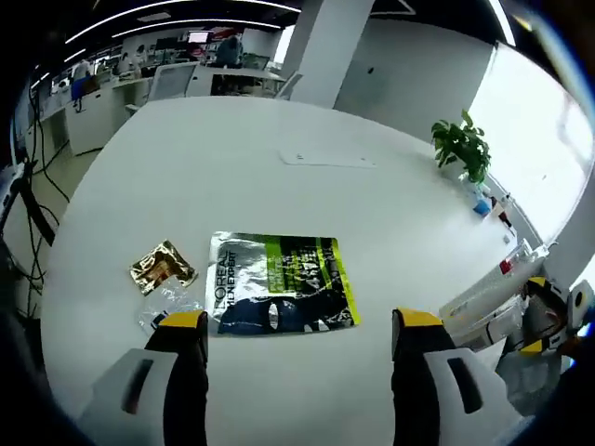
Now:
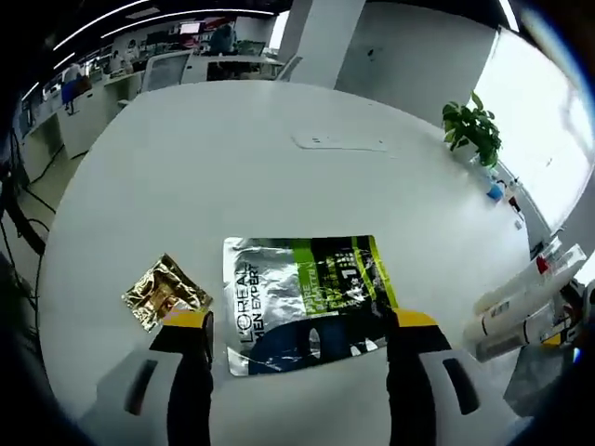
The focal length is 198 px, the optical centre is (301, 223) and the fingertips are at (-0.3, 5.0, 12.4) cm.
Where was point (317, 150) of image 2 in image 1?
[300, 166]
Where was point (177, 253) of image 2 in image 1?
[175, 239]
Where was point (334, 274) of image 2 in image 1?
[296, 265]
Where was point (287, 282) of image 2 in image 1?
[257, 267]
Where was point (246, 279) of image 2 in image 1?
[226, 261]
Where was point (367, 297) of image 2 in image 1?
[323, 286]
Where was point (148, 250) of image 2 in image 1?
[153, 236]
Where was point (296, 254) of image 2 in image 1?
[267, 247]
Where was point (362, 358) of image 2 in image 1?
[314, 335]
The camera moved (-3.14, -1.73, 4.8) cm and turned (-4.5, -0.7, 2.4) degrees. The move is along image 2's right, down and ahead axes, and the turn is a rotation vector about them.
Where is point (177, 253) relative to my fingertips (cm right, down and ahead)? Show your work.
Match in image 1: (175, 239)
Lens distortion: large, but it has little effect on this depth
Without the rotation = (175, 239) rotated by (4.5, 0.7, -2.4) degrees = (179, 229)
Shift in y = 229 - 253 = -24 px
Pixels from centre = 229 - 223 = 6 px
Depth = (focal length × move down - pixels from centre × move ahead) / shift = (198 × (-1.73) - 6 × 4.8) / (-24) = (-342.54 - 28.8) / (-24) = -371.34 / (-24) = 15.5 cm
Right of the camera ≈ -11.5 cm
Down from the camera ≈ 2.8 cm
Offset = (right, down, depth) - fingertips = (-11.5, 2.8, 15.5) - (-0.3, 5.0, 12.4) = (-11.2, -2.2, 3.1) cm
Between the fingers? no
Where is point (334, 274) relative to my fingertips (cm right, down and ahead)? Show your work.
Match in image 1: (296, 265)
Lens distortion: small
Without the rotation = (296, 265) rotated by (4.5, 0.7, -2.4) degrees = (300, 249)
Shift in x = 300 - 334 = -34 px
Pixels from centre = 300 - 301 = -1 px
Depth = (focal length × move right - pixels from centre × move ahead) / shift = (198 × (-3.14) - (-1) × 4.8) / (-34) = (-621.72 - (-4.8)) / (-34) = -616.92 / (-34) = 18.1 cm
Right of the camera ≈ 3.1 cm
Down from the camera ≈ 4.9 cm
Offset = (right, down, depth) - fingertips = (3.1, 4.9, 18.1) - (-0.3, 5.0, 12.4) = (3.4, -0.1, 5.7) cm
Between the fingers? no
